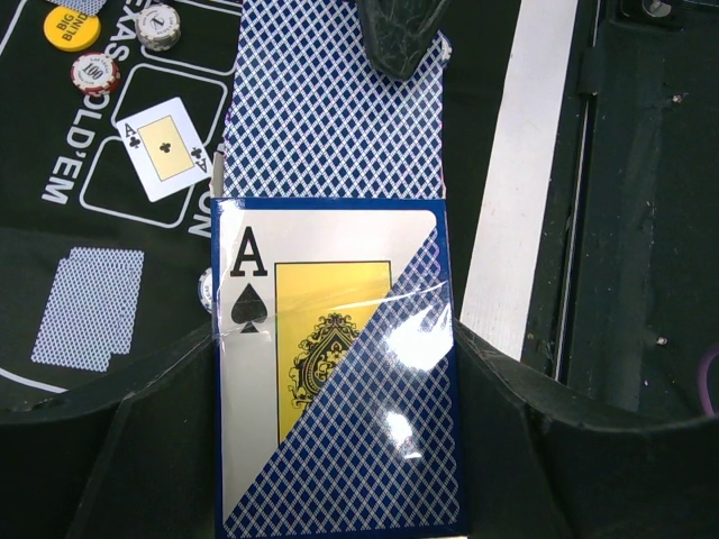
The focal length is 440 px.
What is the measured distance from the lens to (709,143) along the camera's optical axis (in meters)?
0.420

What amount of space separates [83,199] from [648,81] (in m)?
0.547

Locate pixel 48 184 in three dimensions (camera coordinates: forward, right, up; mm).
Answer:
(386, -273, 79)

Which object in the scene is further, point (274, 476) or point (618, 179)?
point (618, 179)

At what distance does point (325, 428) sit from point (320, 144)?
0.077 metres

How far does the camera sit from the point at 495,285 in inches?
15.19

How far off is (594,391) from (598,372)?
0.65 inches

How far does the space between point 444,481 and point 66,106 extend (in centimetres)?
47.3

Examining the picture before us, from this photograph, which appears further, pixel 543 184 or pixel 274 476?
pixel 543 184

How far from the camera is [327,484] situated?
0.357ft

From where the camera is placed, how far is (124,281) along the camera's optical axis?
37.1 centimetres

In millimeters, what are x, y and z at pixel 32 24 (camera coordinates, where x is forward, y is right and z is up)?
(420, -312, 240)

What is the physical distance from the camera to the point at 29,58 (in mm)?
412

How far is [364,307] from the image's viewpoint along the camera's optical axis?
0.386 ft

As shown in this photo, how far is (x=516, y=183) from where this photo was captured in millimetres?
407

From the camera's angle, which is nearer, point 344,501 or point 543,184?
point 344,501

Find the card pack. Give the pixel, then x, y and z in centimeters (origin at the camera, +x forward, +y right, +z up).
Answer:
(337, 371), at (11.3, -0.5, -2.5)

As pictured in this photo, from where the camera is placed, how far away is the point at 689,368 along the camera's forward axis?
37.4 cm
